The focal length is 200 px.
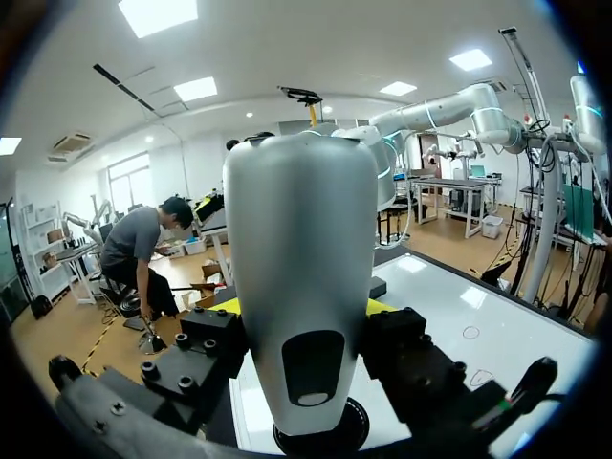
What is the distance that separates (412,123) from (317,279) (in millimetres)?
698

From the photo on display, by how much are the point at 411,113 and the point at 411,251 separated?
0.478 m

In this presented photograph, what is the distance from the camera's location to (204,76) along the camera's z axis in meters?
1.915

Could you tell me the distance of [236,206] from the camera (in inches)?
2.59

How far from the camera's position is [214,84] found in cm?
220.2

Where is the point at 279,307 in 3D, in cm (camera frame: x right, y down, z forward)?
(-0.9, 3.0, 6.7)

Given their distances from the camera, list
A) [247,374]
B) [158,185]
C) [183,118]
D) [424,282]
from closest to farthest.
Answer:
[247,374] → [424,282] → [183,118] → [158,185]

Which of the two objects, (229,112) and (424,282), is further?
(229,112)

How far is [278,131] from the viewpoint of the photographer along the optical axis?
4685mm

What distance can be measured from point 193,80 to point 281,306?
3.069m

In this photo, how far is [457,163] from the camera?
4448mm

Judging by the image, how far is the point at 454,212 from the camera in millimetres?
2952

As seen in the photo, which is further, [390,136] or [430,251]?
[430,251]

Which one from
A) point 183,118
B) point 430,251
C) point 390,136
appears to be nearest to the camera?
point 390,136

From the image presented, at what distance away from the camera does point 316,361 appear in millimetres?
66

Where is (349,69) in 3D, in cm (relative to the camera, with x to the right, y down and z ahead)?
(67.2, -238.3, 239.8)

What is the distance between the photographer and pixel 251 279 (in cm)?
6.9

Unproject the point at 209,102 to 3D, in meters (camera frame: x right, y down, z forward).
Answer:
(-1.694, -2.138, 2.813)

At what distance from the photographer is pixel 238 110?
339.0 cm

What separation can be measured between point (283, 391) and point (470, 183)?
3377 mm

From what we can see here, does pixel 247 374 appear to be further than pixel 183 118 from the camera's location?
No

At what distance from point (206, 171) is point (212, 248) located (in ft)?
6.926

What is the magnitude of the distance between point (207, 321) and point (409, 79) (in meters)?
4.151
